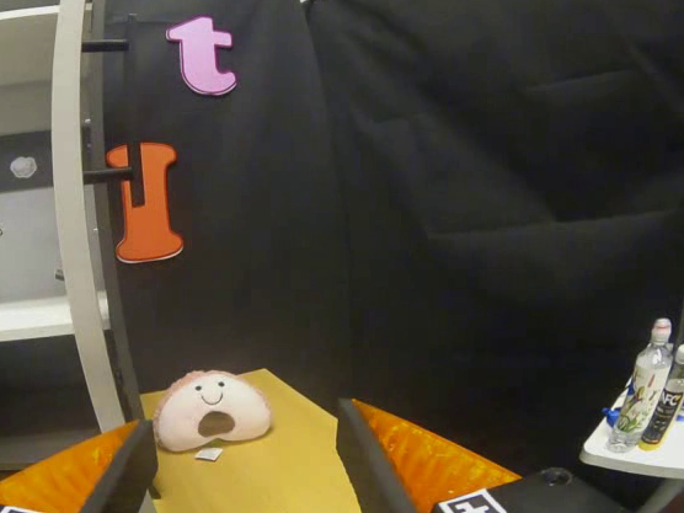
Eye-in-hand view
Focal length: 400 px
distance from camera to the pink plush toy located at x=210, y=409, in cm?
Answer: 65.6 cm
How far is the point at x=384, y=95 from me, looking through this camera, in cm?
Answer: 98.2 cm
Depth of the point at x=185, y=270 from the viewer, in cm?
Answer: 83.0 cm
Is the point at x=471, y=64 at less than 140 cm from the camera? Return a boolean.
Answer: True
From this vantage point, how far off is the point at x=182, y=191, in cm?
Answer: 80.0 cm
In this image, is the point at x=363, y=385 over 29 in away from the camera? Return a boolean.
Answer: True
